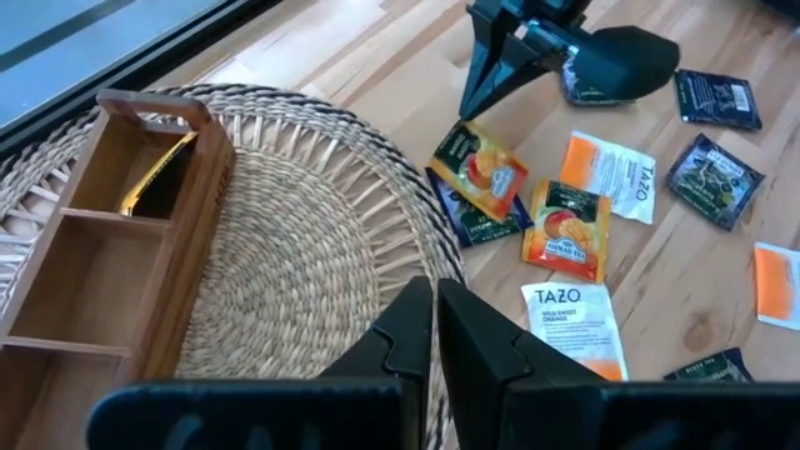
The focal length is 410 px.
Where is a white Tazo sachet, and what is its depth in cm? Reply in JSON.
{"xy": [606, 169], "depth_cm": 35.0}
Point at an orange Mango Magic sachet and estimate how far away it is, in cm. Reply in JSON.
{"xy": [565, 241], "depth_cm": 31.7}
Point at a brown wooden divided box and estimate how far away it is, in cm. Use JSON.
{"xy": [95, 319], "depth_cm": 26.1}
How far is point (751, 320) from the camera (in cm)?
30.8
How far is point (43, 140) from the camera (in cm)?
31.2
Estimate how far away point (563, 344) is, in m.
0.286
